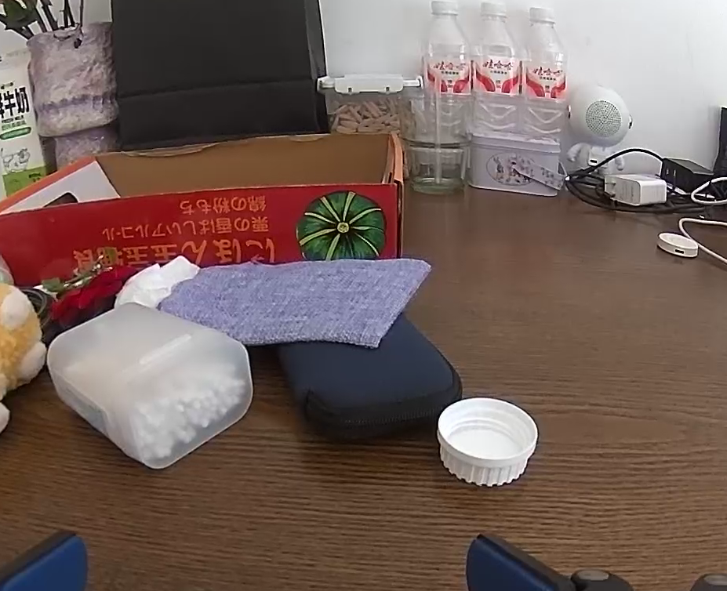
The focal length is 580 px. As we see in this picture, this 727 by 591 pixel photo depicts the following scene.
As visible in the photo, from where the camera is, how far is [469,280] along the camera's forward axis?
415 millimetres

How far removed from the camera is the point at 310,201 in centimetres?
38.3

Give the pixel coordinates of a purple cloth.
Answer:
[302,300]

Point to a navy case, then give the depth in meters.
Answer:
[368, 375], 0.247 meters

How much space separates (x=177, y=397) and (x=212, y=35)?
0.559 metres

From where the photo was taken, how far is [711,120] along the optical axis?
71.7cm

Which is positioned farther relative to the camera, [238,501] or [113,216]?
[113,216]

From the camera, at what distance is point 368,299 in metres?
0.290

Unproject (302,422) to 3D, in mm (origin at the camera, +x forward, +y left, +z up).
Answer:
(260, 28, -58)

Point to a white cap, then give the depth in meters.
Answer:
(486, 441), 0.230 meters

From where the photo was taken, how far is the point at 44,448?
240 mm

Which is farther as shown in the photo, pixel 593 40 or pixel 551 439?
pixel 593 40

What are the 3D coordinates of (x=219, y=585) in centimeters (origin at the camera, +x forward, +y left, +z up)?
(17.5, 4.7, -9.8)

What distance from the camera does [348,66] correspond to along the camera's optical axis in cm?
75.4

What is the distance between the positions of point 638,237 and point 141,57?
60.5 cm

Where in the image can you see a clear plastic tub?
(153,386)

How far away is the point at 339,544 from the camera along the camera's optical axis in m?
0.194

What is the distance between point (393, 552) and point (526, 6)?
0.729 meters

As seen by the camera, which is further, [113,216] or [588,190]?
[588,190]

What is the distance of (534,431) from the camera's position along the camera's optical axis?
23.0cm

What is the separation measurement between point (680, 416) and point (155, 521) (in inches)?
10.00
